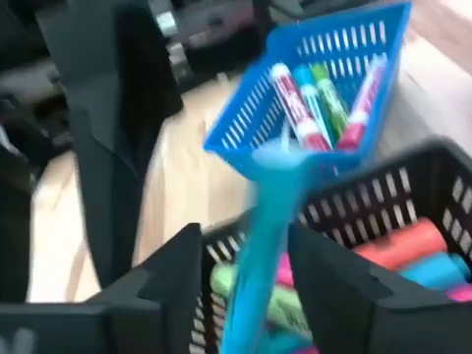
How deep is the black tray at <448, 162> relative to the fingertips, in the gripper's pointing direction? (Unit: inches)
Close to 1.7 inches.
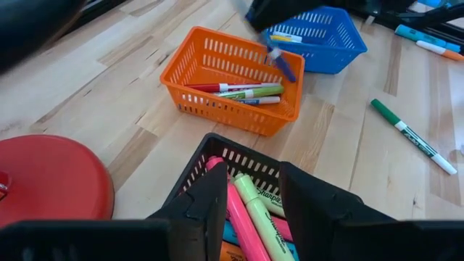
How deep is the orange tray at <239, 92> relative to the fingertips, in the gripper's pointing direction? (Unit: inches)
Close to 8.1 inches.
